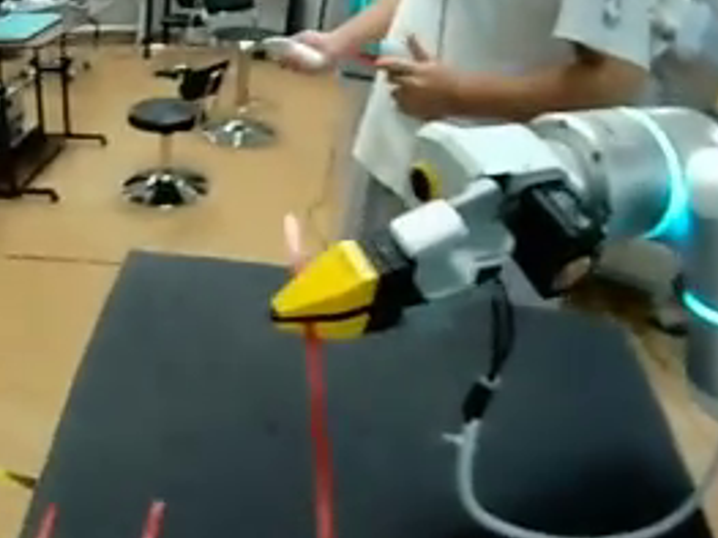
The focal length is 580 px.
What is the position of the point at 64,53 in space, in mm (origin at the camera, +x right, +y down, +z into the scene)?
(-1392, -1163, 2493)

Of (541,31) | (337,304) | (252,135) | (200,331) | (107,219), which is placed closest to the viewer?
(337,304)

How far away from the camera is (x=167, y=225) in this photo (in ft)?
7.077

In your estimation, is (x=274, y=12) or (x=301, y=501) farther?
(x=274, y=12)

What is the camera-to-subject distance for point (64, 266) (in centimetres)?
184.5

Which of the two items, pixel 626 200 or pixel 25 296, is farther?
pixel 25 296

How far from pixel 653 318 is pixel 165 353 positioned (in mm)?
2445

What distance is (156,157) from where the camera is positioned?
2.647 meters

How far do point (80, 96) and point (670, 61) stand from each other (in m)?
3.162

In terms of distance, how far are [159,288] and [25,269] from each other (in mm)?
1488

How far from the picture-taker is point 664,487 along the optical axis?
55.4cm

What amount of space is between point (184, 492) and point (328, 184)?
7.640 feet

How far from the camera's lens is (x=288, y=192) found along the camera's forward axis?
2541 millimetres

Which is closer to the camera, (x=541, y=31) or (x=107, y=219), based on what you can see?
(x=541, y=31)

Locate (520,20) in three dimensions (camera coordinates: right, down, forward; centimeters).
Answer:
(20.5, -32.5, 67.3)

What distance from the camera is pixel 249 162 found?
2.736m

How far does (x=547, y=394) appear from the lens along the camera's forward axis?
24.91 inches

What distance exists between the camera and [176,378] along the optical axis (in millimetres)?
535

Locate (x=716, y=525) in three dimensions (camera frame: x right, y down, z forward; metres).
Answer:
(1.230, 0.758, 1.532)

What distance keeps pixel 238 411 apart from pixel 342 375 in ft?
0.390

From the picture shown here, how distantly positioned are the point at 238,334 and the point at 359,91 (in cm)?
117.4

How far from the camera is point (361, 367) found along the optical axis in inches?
23.65

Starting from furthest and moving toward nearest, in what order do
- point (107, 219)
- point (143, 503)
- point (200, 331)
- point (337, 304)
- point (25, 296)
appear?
point (107, 219)
point (25, 296)
point (200, 331)
point (143, 503)
point (337, 304)
